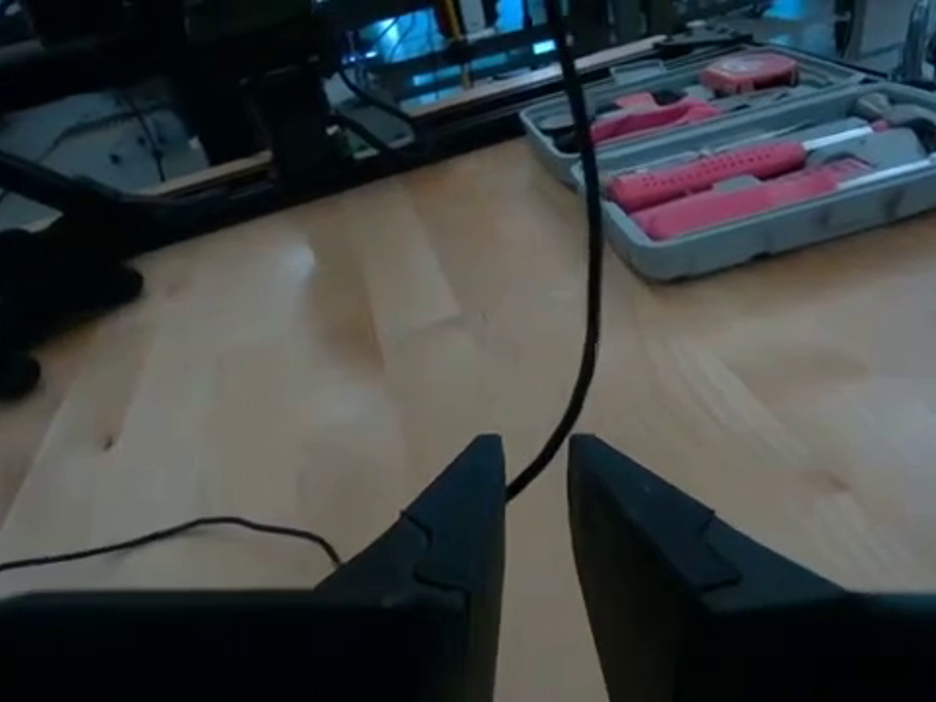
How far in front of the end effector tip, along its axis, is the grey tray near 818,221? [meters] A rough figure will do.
0.20m more.

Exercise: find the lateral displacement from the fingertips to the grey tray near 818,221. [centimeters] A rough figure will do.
It comes to 15cm to the right.

